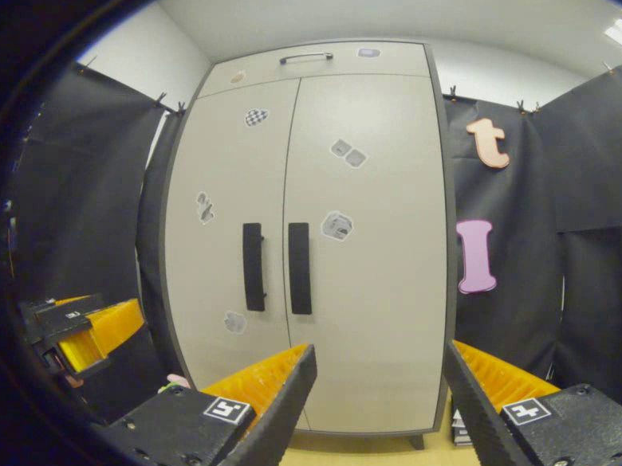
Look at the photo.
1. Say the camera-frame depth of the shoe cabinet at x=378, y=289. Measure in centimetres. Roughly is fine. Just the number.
36
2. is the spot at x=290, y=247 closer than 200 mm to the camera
no
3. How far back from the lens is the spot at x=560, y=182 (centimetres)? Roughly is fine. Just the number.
67
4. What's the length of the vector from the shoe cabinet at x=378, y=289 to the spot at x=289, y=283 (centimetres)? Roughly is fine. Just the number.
13
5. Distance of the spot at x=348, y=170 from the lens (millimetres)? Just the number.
387
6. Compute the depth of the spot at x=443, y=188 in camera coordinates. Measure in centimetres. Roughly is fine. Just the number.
35
